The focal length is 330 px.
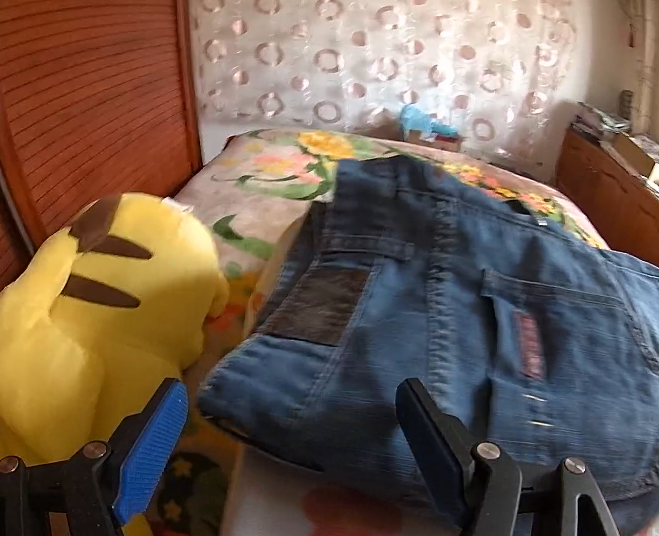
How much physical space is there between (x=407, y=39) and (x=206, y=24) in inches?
42.68

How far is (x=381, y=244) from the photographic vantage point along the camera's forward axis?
0.209 m

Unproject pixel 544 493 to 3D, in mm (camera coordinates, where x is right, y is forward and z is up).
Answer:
(57, 57, -54)

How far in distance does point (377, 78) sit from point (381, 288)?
1.795 m

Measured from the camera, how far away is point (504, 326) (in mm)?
168

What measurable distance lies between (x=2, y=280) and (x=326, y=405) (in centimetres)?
54.5

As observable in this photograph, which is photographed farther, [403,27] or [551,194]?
[403,27]

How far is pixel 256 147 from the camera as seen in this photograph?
1007 mm

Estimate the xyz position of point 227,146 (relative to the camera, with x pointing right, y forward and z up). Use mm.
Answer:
(-340, 1072, 430)

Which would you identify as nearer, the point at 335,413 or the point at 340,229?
the point at 335,413

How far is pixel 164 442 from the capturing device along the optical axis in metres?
0.082

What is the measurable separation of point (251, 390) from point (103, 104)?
26.81 inches

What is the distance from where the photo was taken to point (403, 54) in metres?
1.518

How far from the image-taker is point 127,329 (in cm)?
29.2

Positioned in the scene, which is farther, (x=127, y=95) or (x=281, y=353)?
(x=127, y=95)

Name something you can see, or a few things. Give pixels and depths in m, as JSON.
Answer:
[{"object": "blue denim pants", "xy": [486, 326], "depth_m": 0.168}, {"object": "yellow plush toy", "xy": [84, 326], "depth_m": 0.253}, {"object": "floral blanket", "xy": [277, 176], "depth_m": 0.831}]

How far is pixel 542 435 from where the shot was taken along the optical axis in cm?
11.3

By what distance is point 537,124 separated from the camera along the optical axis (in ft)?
5.274
